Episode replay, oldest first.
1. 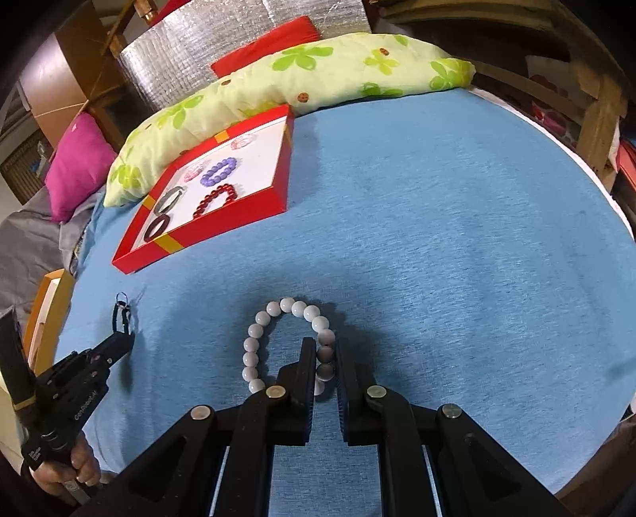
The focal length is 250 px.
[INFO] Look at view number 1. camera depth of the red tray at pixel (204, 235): 22.4 cm
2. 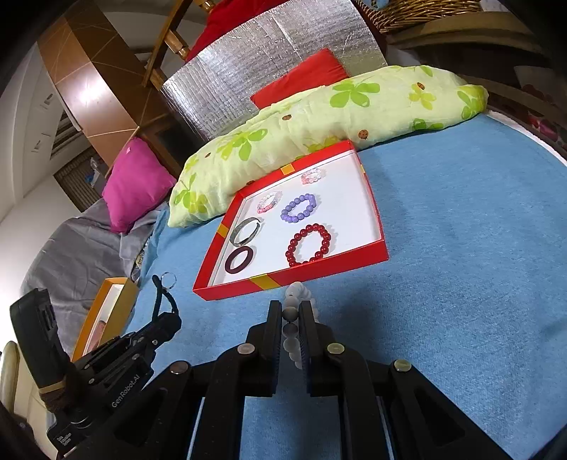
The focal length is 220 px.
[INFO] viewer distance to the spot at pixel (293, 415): 14.4 cm
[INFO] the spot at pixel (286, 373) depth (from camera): 17.5 cm
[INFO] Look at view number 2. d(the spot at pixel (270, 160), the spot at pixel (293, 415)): 40.1 cm
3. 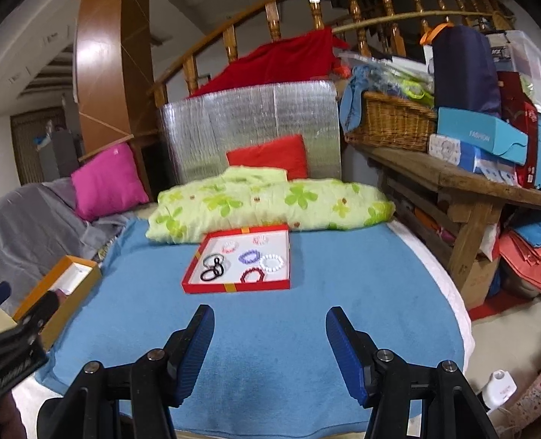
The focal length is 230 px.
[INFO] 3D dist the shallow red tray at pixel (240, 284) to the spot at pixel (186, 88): 125.0 cm
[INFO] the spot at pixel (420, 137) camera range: 71.6 cm
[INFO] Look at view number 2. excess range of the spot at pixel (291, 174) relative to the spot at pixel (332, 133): 8.5 cm
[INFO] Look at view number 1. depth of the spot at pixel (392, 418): 6.3 cm
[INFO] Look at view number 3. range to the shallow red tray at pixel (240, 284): 50.8 cm
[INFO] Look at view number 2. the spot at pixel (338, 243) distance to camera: 24.4 cm
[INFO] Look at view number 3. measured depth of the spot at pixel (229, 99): 112.1 cm
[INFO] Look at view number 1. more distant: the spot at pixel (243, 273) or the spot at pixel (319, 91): The spot at pixel (319, 91)
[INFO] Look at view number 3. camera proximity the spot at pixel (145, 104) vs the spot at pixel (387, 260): The spot at pixel (387, 260)
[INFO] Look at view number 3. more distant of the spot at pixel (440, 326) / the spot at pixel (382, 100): The spot at pixel (382, 100)
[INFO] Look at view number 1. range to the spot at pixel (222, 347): 15.8 cm
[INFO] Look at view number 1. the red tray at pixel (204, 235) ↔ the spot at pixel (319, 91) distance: 28.9 cm
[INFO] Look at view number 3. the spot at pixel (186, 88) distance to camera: 118.9 cm
